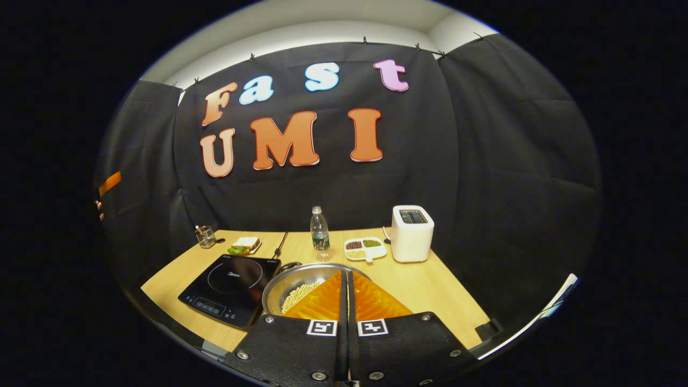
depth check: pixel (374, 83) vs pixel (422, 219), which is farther Pixel (374, 83).
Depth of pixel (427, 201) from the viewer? 83.2 centimetres.
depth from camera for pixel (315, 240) 54.2 centimetres.
